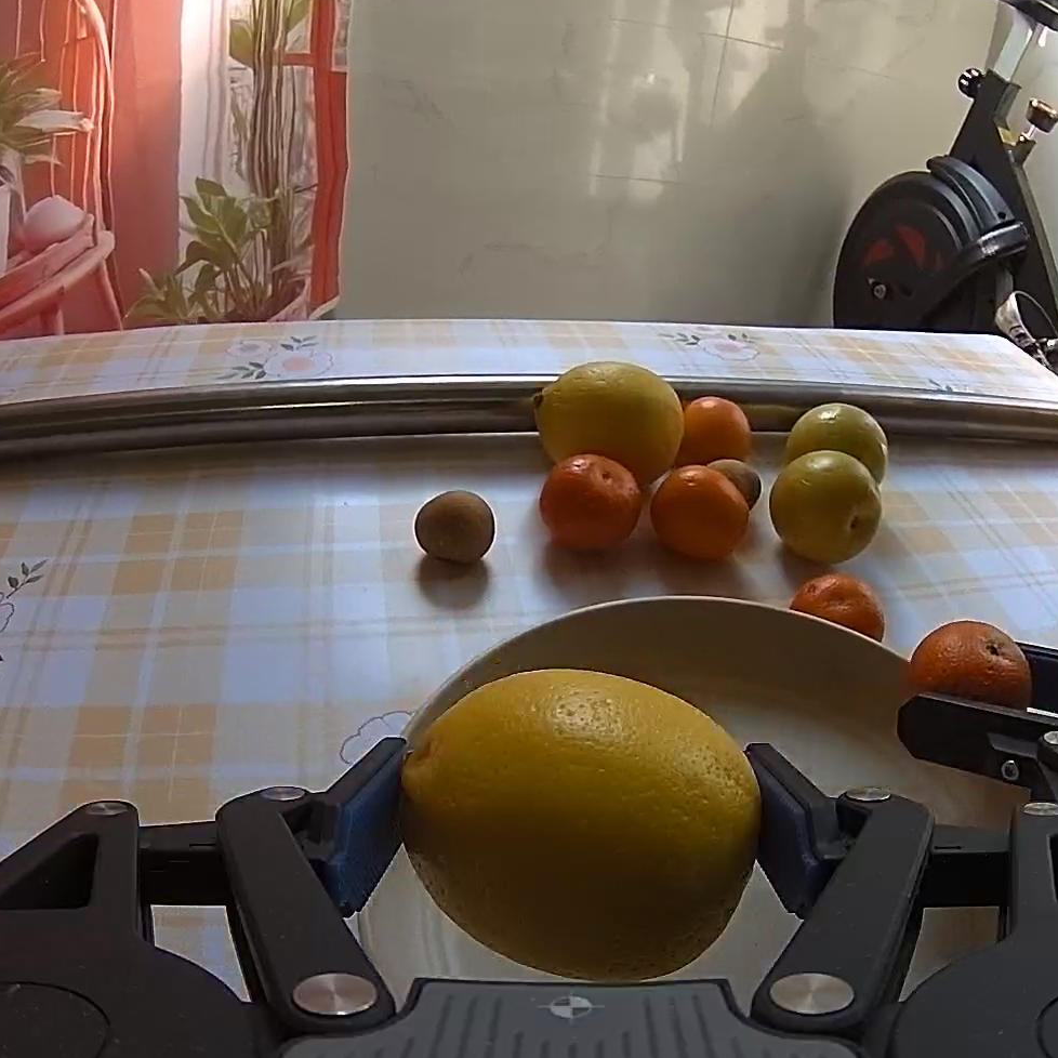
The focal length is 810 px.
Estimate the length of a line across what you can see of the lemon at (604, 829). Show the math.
Actual size ≈ 5.6 cm
Edges: (403, 779), (751, 866)
Size in pixels = sqrt((751 - 403)^2 + (866 - 779)^2) = 359 px
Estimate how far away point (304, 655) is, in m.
0.26
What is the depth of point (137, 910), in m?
0.07
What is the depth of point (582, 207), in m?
1.37
